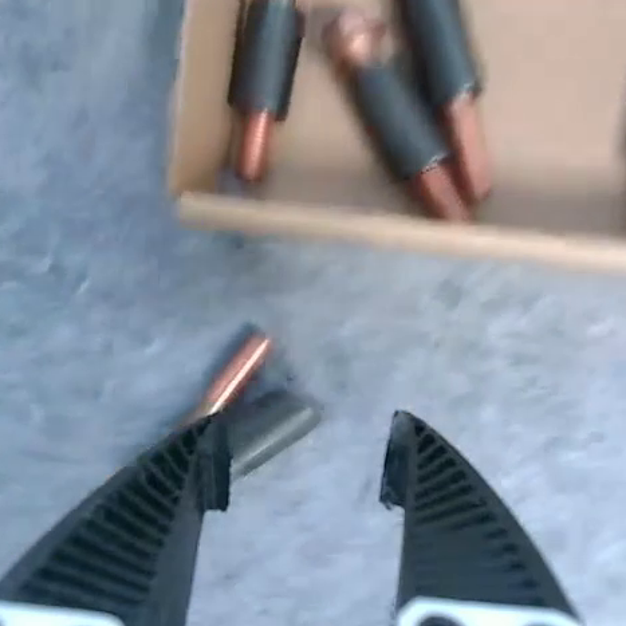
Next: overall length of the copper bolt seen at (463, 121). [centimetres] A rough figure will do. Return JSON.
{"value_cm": 3}
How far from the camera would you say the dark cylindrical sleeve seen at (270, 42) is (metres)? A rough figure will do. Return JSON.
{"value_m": 0.18}
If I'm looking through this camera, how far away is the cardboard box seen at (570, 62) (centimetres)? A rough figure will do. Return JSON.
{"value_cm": 18}
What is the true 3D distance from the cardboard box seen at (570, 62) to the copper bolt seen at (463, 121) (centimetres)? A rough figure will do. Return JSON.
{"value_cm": 4}
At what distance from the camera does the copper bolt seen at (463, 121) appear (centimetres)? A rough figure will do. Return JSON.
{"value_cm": 18}
